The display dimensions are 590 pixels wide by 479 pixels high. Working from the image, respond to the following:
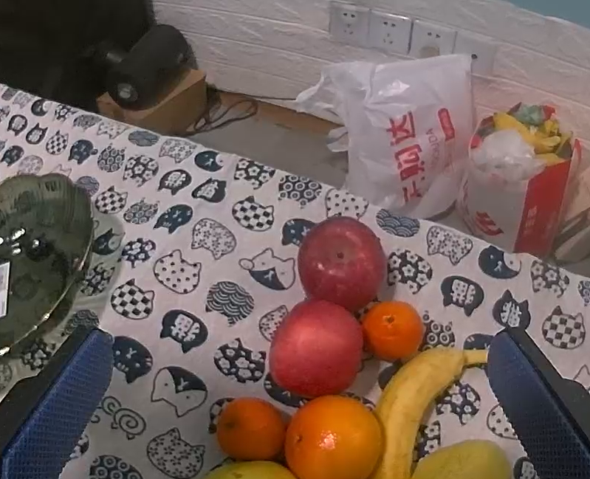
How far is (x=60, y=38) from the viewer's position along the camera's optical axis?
0.834 meters

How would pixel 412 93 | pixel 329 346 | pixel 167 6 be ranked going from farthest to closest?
pixel 167 6 > pixel 412 93 > pixel 329 346

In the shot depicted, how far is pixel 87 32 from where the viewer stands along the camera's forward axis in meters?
0.895

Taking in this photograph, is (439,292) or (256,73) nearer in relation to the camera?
(439,292)

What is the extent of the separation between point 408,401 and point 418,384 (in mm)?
16

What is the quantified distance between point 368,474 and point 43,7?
3.224 feet

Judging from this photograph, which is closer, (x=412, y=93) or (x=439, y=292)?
(x=439, y=292)

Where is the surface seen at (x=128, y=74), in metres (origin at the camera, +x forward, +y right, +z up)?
(0.930, -0.376, 0.365)

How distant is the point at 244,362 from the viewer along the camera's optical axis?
35.5cm

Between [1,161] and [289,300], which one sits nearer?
[289,300]

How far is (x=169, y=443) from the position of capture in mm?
310

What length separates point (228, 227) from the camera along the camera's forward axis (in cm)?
42.0

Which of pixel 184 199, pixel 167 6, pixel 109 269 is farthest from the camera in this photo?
pixel 167 6

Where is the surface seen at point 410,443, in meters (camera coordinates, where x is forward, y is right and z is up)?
(0.291, 0.080, -0.145)

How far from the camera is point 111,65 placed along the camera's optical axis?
949mm

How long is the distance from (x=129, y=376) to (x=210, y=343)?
2.84 inches

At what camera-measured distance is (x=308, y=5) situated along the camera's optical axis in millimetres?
848

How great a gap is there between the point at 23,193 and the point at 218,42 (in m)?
0.728

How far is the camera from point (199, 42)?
1055 mm

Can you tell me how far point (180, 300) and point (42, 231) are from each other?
206 mm

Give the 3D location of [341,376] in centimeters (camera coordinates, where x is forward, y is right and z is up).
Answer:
(29.9, 3.1, -9.3)

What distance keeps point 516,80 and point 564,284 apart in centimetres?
54.9

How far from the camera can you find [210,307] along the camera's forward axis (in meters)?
0.377
